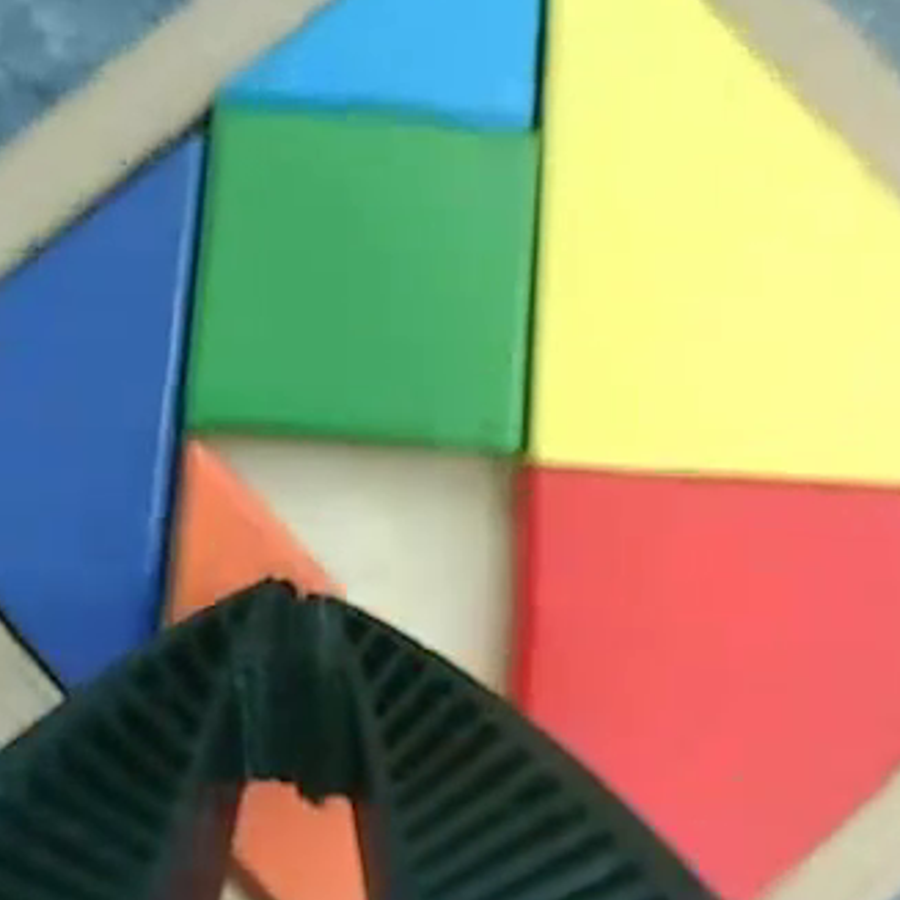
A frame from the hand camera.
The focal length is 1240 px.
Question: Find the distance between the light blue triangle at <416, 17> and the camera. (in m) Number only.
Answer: 0.135

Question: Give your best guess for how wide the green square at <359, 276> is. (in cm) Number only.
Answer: 3.5

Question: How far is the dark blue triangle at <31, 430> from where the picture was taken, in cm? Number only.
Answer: 12.8

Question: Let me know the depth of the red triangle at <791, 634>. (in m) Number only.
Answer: 0.130

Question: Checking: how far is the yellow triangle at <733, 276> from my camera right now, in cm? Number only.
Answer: 13.4

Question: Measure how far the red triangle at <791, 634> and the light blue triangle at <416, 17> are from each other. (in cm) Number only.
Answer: 7.7

